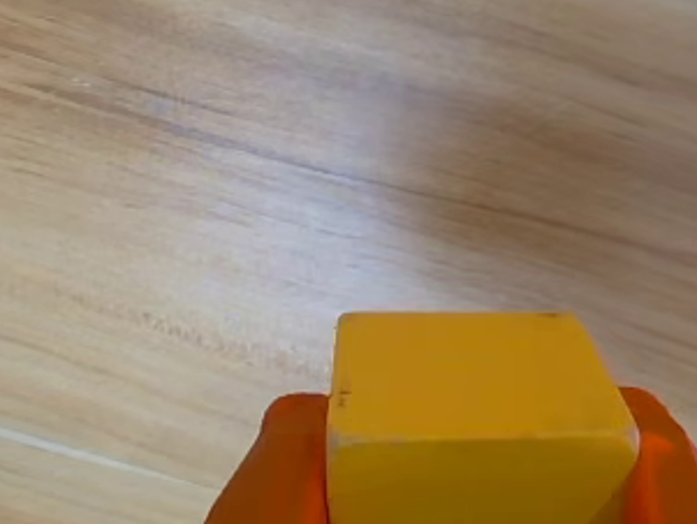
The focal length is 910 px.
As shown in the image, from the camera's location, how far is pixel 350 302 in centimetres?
23.6

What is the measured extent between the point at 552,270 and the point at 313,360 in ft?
0.219

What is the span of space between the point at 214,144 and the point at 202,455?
0.283ft

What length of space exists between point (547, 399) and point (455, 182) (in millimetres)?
110

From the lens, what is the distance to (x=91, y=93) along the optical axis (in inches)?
9.09

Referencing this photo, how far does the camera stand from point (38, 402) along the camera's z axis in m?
0.257

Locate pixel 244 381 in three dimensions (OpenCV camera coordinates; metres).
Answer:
(-0.028, 0.032, 0.246)

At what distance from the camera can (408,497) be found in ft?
0.383

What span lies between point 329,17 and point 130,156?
0.060m

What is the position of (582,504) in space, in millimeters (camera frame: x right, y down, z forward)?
(31, 32, 116)

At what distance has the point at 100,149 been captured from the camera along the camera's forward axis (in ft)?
0.769

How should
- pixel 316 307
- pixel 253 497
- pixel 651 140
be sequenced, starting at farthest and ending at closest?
1. pixel 316 307
2. pixel 651 140
3. pixel 253 497

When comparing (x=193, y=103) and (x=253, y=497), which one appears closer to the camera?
(x=253, y=497)

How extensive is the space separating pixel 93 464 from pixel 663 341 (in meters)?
0.161

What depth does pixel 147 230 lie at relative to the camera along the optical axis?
0.239 meters

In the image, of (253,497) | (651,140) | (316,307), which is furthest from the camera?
(316,307)

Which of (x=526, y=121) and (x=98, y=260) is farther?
(x=98, y=260)

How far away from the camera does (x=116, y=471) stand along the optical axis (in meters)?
0.259

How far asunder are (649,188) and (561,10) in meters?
0.046

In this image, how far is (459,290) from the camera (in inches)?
9.09

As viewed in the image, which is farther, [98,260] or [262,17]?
[98,260]

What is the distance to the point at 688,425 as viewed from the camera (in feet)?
0.759

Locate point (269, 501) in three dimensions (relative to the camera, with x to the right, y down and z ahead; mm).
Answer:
(-10, 30, 113)
